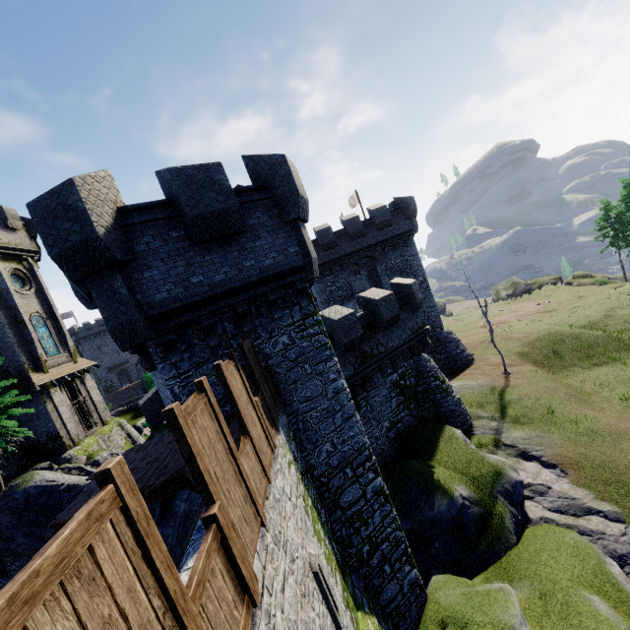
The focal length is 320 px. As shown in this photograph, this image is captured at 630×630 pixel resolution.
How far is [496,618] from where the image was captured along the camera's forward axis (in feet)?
29.6

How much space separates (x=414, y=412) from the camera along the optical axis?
757 inches

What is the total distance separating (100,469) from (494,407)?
22961 mm

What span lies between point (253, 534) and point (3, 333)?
29855 mm

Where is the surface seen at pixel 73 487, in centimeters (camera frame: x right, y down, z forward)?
(-1587, 1135, 2069)

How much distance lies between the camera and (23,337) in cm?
2466

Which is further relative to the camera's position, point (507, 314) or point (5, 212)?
point (507, 314)

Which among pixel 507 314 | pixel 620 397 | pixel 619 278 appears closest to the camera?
pixel 620 397

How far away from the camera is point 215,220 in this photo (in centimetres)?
789

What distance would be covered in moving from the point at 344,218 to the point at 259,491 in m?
25.3

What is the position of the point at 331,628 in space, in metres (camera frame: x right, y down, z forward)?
(0.29, 5.60, 5.63)

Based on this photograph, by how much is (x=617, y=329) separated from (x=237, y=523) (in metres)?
38.0

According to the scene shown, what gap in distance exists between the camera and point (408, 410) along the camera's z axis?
62.2ft

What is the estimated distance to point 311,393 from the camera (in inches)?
386

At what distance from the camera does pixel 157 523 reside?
8641 mm

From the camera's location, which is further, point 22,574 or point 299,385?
point 299,385

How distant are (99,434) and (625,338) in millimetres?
45095

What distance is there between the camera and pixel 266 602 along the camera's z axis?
3604 mm

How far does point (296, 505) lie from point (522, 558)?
10772mm

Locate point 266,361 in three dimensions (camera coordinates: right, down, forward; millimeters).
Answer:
(-1414, 1357, 9141)

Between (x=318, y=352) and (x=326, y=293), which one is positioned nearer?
(x=318, y=352)

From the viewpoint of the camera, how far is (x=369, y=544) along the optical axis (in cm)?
1031

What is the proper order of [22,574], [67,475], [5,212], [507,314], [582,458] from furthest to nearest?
[507,314] > [5,212] > [67,475] > [582,458] > [22,574]
